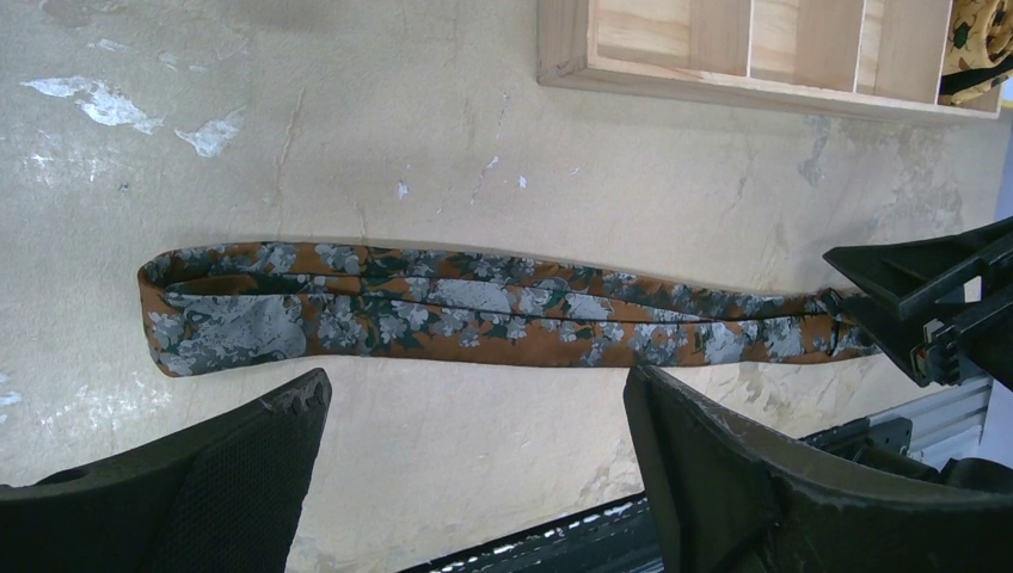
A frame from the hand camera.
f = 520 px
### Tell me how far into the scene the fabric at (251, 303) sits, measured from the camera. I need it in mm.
210

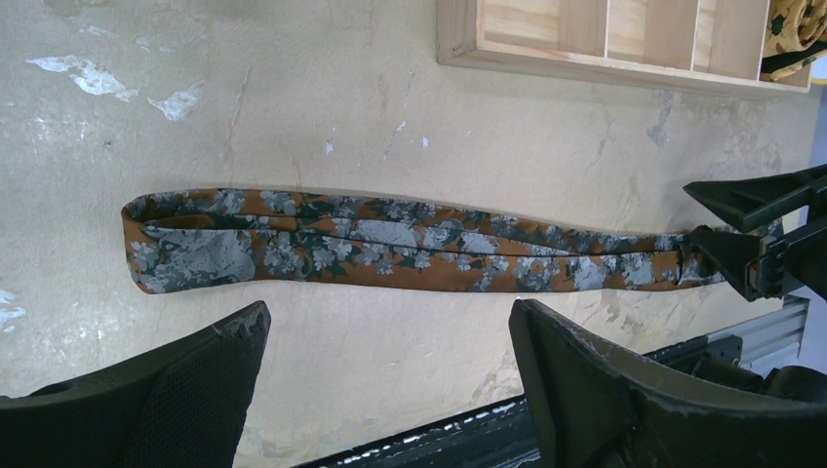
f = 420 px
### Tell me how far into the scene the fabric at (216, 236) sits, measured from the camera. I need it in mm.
218

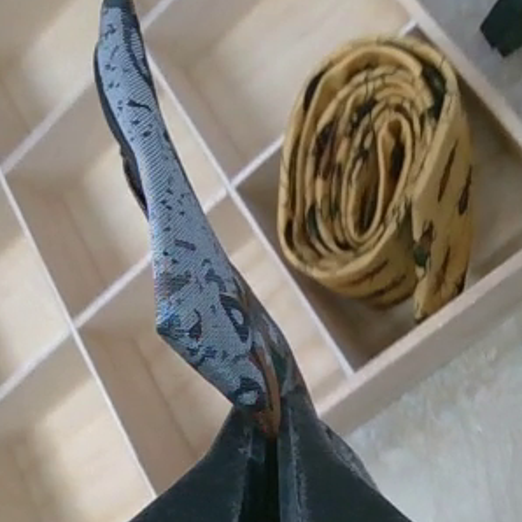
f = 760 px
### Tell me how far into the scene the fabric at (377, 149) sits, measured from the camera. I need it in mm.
327

